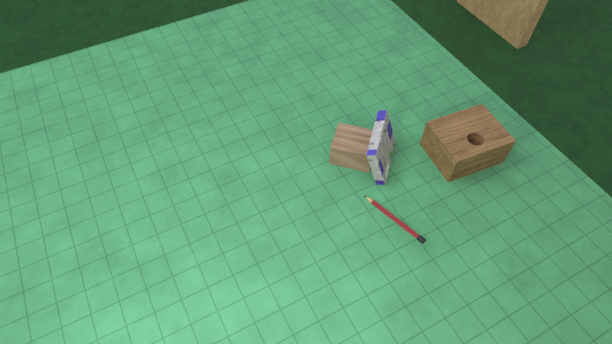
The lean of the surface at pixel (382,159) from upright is 19°.
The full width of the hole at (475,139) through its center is 2.6cm.
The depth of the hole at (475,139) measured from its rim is 2.1cm.
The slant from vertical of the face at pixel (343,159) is 0°.
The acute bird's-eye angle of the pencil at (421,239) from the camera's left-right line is 45°.
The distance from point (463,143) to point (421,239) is 16.5cm.
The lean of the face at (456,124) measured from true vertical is 90°.
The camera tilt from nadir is 36°.
